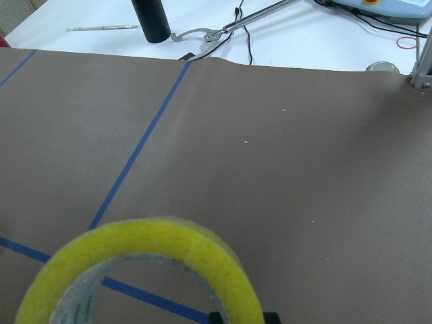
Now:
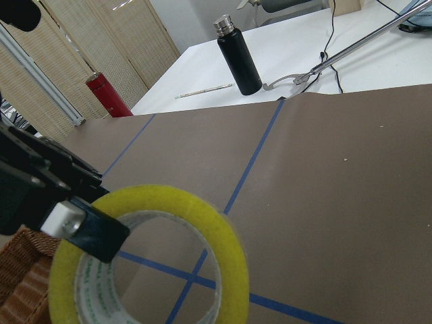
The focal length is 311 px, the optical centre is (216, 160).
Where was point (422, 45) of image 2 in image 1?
[330, 22]
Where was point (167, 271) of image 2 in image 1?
[37, 257]
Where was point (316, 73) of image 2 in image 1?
[228, 32]
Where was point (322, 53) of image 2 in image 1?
[236, 9]
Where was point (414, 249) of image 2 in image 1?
[296, 244]
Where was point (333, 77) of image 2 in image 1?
[244, 40]
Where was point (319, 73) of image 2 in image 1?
[231, 33]
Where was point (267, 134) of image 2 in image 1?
[169, 100]
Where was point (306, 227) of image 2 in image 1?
[199, 215]
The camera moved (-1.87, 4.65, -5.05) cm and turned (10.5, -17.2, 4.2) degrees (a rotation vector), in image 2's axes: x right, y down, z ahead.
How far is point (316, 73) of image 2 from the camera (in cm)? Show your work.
Same point in image 1: (228, 32)
Lens distortion: small
With the camera's turn undone = (228, 32) rotated by (-10.5, 17.2, -4.2) degrees = (315, 86)
Disparity in y = 86 - 73 = 13 px
Pixels from centre = 86 - 160 = -74 px
Depth = (focal length * move down - pixels from centre * move ahead) / disparity = (311 * 4.65 - (-74) * (-5.05)) / 13 = (1446.15 - 373.7) / 13 = 1072.45 / 13 = 82.5 cm
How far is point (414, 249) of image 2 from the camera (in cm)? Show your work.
Same point in image 1: (296, 244)
Lens distortion: small
With the camera's turn undone = (296, 244) rotated by (-10.5, 17.2, -4.2) degrees = (429, 316)
Disparity in y = 316 - 249 = 67 px
Pixels from centre = 316 - 160 = 156 px
Depth = (focal length * move down - pixels from centre * move ahead) / disparity = (311 * 4.65 - 156 * (-5.05)) / 67 = (1446.15 - (-787.8)) / 67 = 2233.95 / 67 = 33.3 cm
